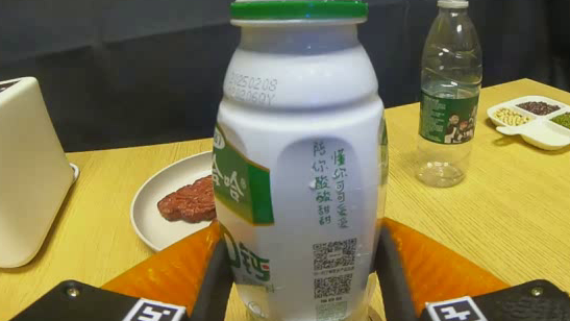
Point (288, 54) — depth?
About 81 mm.
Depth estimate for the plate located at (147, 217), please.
Roughly 306 mm from the viewpoint.
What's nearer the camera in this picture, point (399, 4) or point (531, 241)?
Point (531, 241) is nearer the lens.
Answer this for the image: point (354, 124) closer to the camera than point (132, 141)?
Yep
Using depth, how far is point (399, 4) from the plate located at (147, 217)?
My estimate is 620 mm.
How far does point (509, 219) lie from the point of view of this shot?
262 mm.
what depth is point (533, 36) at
It's roughly 752 mm from the lens.
